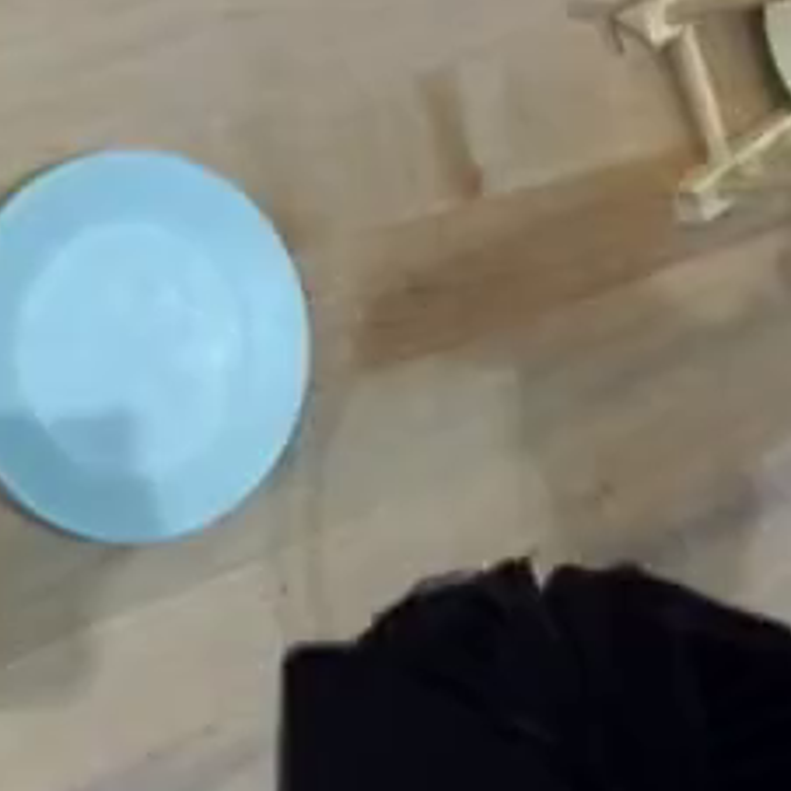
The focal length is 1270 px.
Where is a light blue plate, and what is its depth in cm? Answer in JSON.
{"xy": [131, 299], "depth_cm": 37.4}
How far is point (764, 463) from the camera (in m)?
0.530
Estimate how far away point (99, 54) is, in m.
0.367
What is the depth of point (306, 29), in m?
0.400
